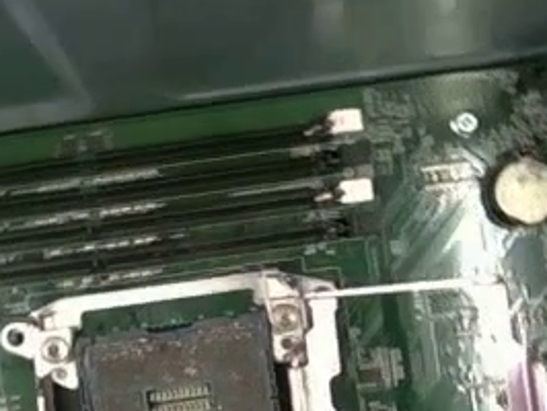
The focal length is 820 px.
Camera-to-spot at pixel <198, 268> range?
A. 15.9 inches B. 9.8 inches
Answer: B. 9.8 inches
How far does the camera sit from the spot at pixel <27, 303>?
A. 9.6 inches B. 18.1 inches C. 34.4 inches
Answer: A. 9.6 inches
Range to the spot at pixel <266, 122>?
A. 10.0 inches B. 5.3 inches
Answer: A. 10.0 inches
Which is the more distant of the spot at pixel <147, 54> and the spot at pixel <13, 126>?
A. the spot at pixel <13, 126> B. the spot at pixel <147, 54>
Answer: A. the spot at pixel <13, 126>
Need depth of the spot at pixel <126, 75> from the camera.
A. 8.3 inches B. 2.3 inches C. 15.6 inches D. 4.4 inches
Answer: A. 8.3 inches
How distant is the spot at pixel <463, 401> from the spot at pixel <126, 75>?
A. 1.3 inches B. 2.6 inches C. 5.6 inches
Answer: C. 5.6 inches
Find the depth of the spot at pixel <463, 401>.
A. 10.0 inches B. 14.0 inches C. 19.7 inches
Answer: A. 10.0 inches
